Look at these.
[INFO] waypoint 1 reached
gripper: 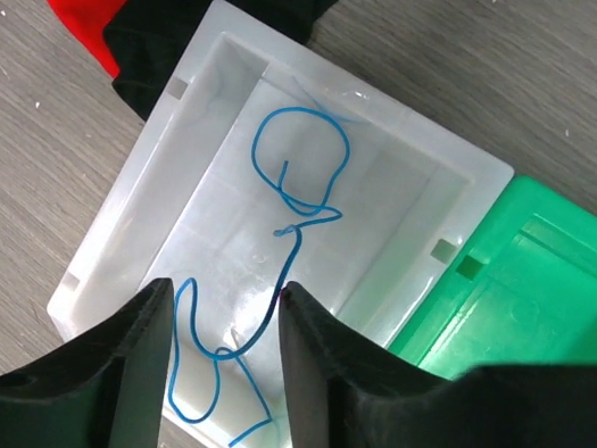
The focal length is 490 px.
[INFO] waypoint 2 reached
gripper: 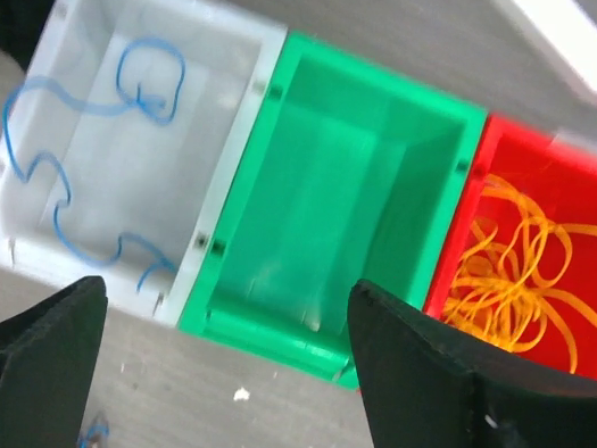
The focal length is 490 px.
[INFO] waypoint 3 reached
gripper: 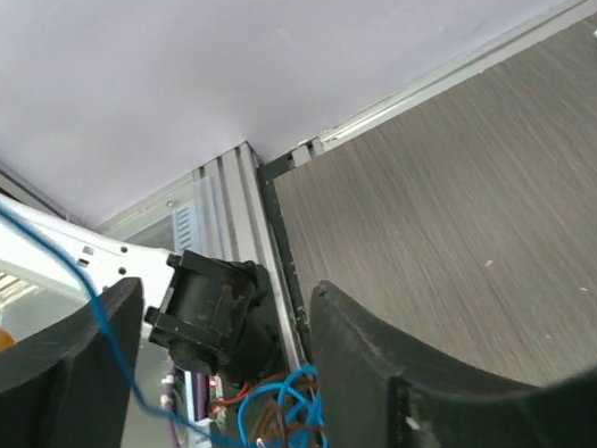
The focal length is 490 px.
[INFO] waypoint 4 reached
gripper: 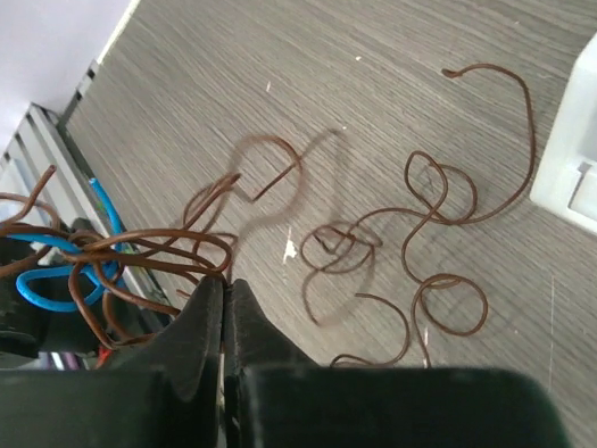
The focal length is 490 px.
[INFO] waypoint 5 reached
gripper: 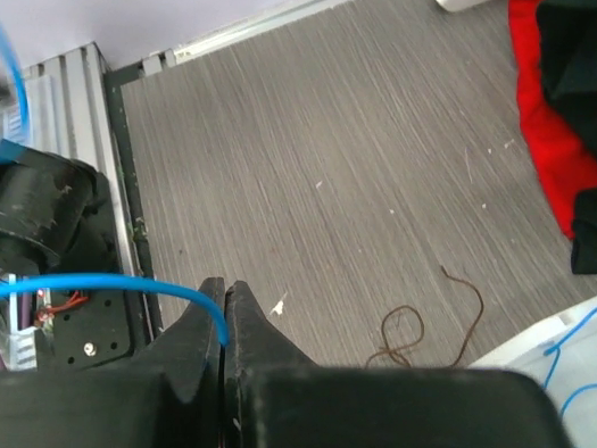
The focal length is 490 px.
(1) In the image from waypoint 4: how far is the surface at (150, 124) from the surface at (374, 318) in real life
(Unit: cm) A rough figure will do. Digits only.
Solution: 26
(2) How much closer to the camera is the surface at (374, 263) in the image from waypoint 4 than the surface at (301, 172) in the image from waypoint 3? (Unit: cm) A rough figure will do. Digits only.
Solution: 32
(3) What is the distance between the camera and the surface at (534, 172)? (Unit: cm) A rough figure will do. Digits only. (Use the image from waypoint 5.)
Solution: 44
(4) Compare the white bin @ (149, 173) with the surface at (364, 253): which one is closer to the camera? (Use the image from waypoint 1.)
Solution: white bin @ (149, 173)
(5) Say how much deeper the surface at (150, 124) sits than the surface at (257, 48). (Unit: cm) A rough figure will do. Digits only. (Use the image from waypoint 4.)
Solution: 6
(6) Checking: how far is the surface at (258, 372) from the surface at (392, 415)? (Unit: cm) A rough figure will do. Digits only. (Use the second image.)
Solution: 24
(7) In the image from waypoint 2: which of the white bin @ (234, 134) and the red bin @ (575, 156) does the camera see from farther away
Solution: red bin
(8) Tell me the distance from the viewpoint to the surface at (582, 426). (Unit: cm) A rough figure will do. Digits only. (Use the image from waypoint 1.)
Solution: 3
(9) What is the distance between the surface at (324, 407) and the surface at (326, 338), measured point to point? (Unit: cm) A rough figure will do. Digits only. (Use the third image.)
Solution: 2
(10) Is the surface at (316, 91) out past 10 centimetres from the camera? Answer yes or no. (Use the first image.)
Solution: Yes
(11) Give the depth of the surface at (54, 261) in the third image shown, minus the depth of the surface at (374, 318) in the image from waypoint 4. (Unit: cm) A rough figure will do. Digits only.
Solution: 7
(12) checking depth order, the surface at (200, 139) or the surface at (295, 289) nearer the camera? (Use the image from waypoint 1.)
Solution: surface at (295, 289)
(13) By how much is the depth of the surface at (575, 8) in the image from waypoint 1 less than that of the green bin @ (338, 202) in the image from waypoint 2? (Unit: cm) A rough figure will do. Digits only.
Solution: 11
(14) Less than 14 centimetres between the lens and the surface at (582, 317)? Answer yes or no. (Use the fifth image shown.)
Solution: No
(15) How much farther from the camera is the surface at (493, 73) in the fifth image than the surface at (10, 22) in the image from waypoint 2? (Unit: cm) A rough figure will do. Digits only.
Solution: 20
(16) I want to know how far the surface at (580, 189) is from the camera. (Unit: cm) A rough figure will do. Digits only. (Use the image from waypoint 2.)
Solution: 32
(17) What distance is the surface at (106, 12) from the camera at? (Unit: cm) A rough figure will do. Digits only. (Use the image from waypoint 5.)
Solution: 57
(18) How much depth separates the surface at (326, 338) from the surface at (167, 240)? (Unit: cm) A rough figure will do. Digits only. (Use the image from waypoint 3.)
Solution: 52
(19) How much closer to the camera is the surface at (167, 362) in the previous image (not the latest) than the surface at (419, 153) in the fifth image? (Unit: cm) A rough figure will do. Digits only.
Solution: 38
